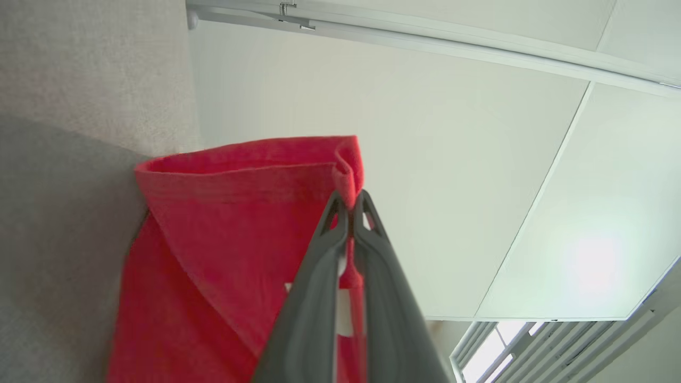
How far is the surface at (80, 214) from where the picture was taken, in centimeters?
17

